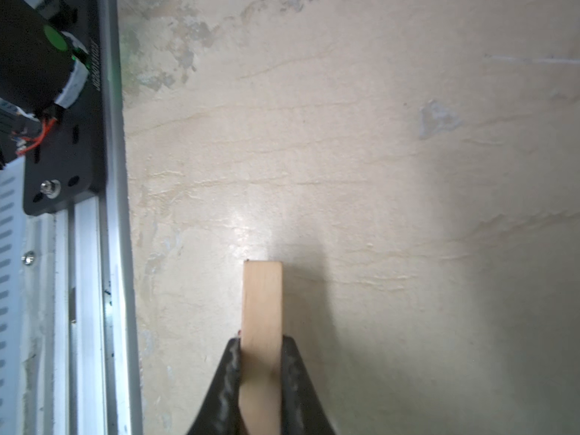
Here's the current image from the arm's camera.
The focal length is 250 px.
Of the pale bar @ <261, 298> and point <212, 290>, the one sitting further away is point <212, 290>.
Of point <208, 129> and point <94, 40>, the one sitting further away is point <94, 40>.
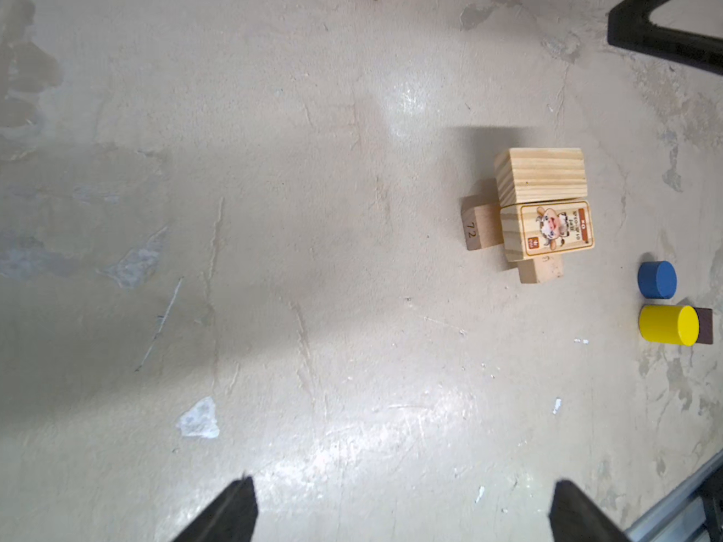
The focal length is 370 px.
Of point <15, 337> and the labelled bar @ <546, 230>, the one sitting further away is the labelled bar @ <546, 230>.
Of point <236, 109> and point <593, 60>, the one sitting further away is point <593, 60>.
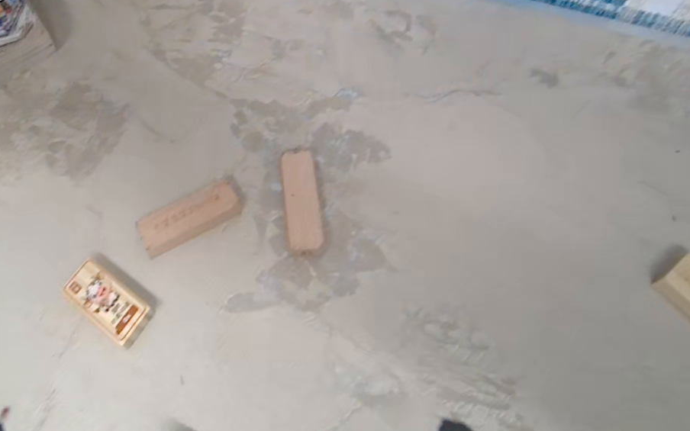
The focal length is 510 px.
Of point <224, 37> and point <244, 213>, the one sitting further away is point <224, 37>.
Of point <640, 263> and point <112, 346>, the one sitting further away is point <640, 263>.
